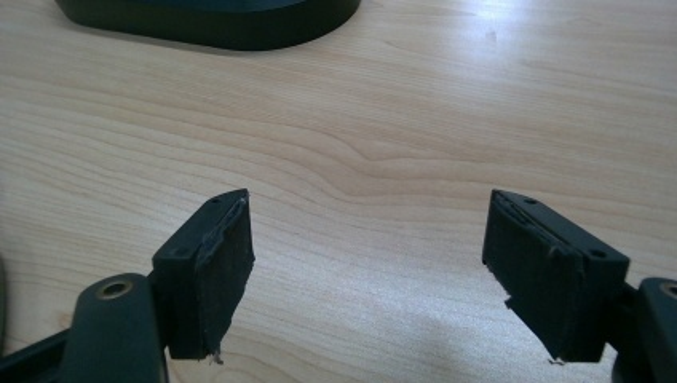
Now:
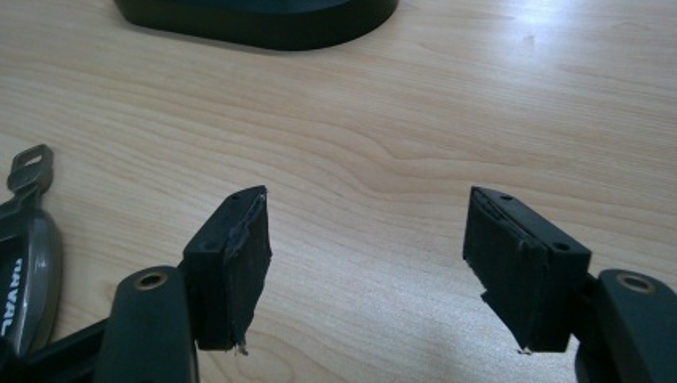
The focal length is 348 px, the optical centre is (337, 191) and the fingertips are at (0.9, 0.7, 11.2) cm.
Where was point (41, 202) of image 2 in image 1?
out of view
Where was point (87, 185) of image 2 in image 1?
[32, 204]
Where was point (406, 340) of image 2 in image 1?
[388, 349]
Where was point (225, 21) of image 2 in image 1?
[181, 20]
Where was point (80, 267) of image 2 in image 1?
[28, 296]
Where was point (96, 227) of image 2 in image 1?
[45, 250]
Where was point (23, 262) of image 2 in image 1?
out of view
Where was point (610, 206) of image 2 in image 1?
[577, 199]
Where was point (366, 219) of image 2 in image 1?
[340, 225]
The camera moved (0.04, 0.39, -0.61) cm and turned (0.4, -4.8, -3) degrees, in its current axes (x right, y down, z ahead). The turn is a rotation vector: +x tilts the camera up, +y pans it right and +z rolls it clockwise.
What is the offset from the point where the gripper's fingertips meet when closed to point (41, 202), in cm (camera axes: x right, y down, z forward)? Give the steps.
In image 1: out of view, so can't triangulate
Depth ~ 20.3 cm
Right of the camera ~ -17.5 cm
Down from the camera ~ 0.7 cm
From the fingertips = (right, down, depth) - fingertips = (-17.5, 0.7, 20.3) - (0.9, 0.7, 11.2) = (-18.4, 0.0, 9.1) cm
Would closing now pinch that exact spot? no
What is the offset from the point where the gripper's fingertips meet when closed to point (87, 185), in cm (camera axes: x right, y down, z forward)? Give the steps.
In image 1: (32, 204)
Lens distortion: small
Without the rotation = (32, 204) rotated by (-0.4, 4.8, 3) degrees = (80, 191)
Disparity in x = 80 - 87 = -7 px, too small to triangulate
Depth ~ 20.7 cm
Right of the camera ~ -15.1 cm
Down from the camera ~ -0.3 cm
From the fingertips = (right, down, depth) - fingertips = (-15.1, -0.3, 20.7) - (0.9, 0.7, 11.2) = (-16.0, -1.0, 9.5) cm
Would closing now pinch that exact spot? no
